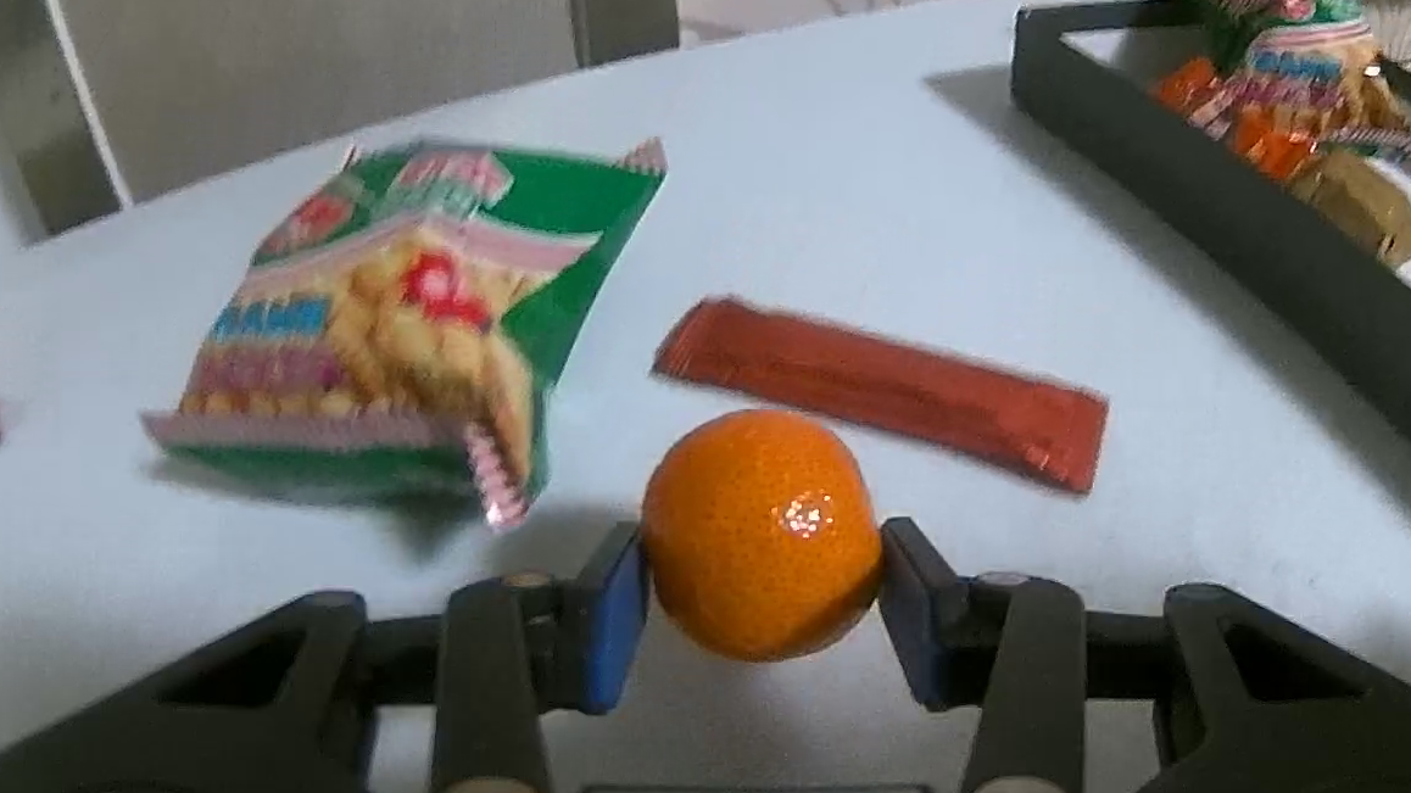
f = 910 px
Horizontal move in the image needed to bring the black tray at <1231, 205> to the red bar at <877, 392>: left.
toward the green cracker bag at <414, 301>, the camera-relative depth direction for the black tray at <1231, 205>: closer
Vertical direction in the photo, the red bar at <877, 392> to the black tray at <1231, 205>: up.
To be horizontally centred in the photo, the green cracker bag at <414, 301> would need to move right.
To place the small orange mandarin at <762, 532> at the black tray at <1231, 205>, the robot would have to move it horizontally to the right in the image.
